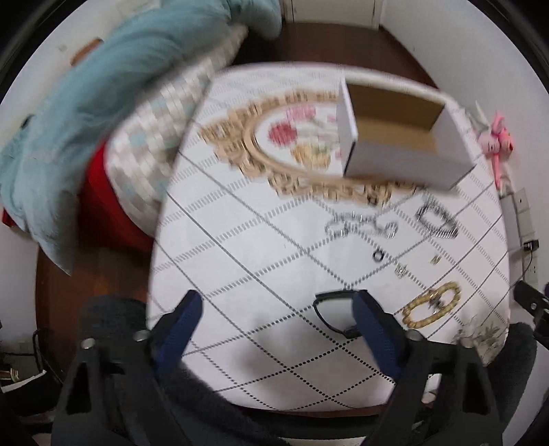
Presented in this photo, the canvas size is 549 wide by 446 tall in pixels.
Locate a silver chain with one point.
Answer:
(338, 232)

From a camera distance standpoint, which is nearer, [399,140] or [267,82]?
[399,140]

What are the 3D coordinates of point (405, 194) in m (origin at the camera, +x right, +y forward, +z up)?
(0.171, 0.237, 0.052)

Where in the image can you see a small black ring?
(376, 255)

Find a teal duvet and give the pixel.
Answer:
(86, 102)

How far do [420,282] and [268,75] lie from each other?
0.429 m

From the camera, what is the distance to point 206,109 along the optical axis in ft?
1.022

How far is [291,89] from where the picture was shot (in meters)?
0.307

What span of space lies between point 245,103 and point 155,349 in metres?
0.360

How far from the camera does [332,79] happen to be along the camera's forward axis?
309 mm

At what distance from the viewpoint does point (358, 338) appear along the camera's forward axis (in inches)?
7.83

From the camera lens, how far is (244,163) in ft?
0.884

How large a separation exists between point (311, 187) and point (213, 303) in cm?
18.1

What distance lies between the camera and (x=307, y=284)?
0.221 m

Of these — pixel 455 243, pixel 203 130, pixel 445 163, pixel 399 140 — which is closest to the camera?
pixel 445 163

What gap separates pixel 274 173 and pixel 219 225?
0.095 m

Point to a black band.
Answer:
(334, 313)

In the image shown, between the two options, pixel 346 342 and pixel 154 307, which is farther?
pixel 154 307

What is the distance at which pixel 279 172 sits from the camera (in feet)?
0.856

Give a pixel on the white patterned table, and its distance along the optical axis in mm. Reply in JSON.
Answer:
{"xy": [257, 240], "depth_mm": 240}

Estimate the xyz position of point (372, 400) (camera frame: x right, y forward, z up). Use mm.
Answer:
(115, 173, -202)

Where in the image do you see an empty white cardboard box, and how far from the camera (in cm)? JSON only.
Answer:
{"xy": [398, 137], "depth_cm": 25.8}

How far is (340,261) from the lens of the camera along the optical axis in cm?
22.4
